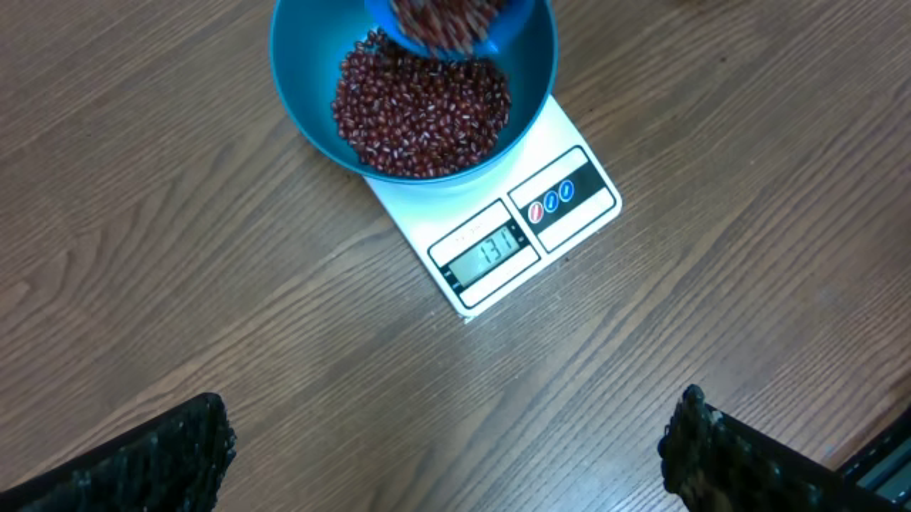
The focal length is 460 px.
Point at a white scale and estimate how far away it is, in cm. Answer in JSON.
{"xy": [491, 225], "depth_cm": 34.5}
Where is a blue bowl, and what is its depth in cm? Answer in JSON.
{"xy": [318, 26], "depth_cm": 30.2}
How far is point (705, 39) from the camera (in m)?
0.387
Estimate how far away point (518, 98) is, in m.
0.317
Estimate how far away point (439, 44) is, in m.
0.232
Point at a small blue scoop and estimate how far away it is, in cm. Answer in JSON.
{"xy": [510, 20], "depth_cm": 23.4}
